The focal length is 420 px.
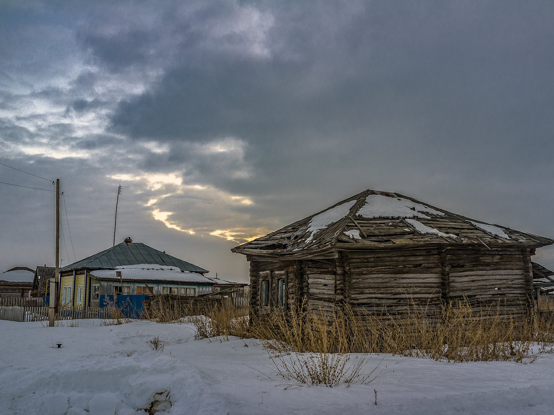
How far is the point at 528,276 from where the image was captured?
1243 centimetres

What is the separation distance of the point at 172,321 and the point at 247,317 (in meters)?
4.10

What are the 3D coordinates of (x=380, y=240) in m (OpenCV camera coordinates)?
(2.77, 0.88, 11.23)

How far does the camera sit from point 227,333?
13891 millimetres

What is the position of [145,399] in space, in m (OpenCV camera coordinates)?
(-1.62, 2.37, 5.27)

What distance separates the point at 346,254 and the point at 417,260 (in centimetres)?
203

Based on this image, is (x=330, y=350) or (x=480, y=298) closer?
(x=330, y=350)

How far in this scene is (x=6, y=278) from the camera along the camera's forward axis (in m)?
46.8

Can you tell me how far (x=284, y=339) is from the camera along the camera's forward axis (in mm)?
11678

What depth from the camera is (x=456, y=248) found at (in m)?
11.7

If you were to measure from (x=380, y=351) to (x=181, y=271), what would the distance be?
78.8 feet

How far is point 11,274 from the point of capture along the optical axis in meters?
48.1

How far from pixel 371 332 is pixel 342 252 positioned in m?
2.19

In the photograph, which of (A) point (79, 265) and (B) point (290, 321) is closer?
(B) point (290, 321)

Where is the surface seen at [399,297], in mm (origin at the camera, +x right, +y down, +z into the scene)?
(3302, 2431, 11279)

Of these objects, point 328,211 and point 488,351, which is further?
point 328,211

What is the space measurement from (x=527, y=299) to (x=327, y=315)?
616cm

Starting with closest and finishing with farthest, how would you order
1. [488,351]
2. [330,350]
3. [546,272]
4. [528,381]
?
[528,381], [488,351], [330,350], [546,272]

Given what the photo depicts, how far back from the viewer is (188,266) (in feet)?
112

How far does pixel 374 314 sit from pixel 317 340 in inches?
82.6

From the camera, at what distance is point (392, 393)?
5452 mm

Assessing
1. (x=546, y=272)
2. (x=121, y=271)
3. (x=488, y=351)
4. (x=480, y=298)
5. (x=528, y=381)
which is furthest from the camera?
(x=121, y=271)

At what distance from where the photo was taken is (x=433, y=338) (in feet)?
32.6
